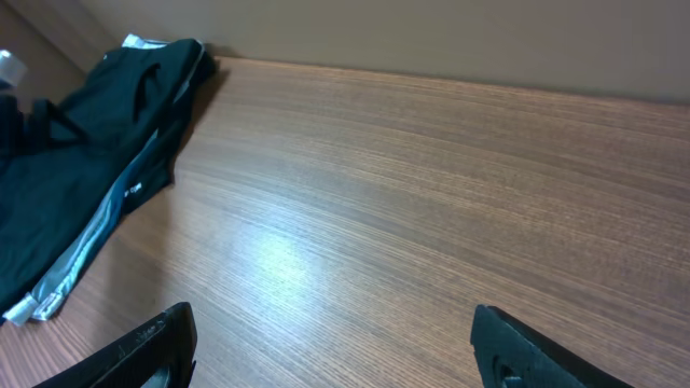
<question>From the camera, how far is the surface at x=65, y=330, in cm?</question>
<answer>45.4 centimeters</answer>
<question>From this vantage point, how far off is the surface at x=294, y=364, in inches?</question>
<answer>13.3 inches</answer>
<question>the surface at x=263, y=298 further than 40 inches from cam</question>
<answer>no</answer>
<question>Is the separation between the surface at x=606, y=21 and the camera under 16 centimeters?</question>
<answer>no</answer>
